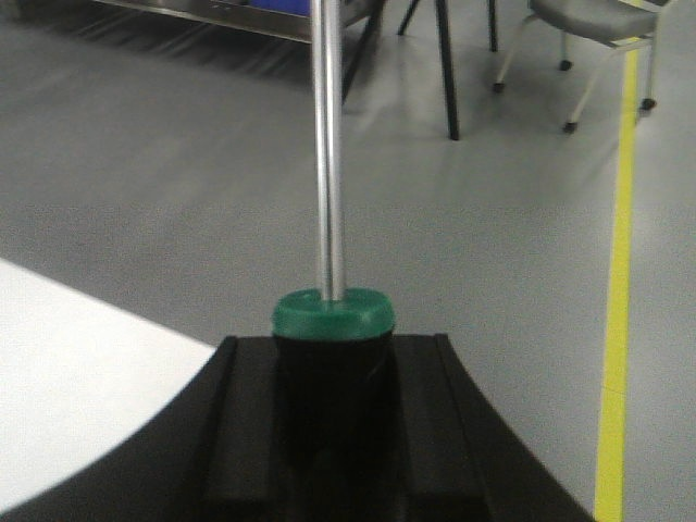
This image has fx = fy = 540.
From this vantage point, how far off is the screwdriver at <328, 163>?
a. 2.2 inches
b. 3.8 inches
b
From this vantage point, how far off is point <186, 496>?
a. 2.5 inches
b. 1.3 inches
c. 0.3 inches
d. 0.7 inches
a
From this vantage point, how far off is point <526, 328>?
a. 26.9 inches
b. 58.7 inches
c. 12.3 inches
b
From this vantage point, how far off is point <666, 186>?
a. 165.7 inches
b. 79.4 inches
b
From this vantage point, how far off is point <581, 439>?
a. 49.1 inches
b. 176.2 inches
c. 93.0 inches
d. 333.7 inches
a
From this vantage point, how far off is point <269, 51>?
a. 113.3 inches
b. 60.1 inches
a
